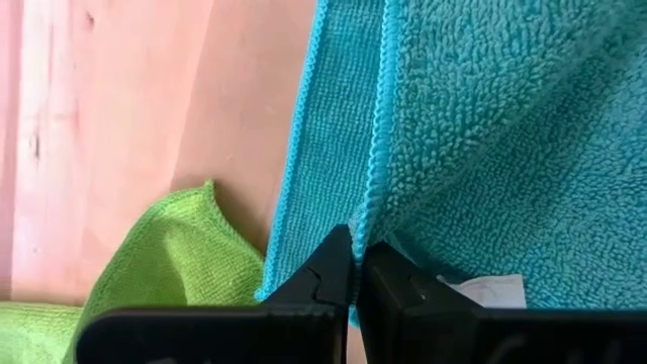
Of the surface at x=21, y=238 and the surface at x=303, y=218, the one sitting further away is the surface at x=21, y=238.
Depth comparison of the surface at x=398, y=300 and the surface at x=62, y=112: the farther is the surface at x=62, y=112.
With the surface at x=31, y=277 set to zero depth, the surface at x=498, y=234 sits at -3 inches.
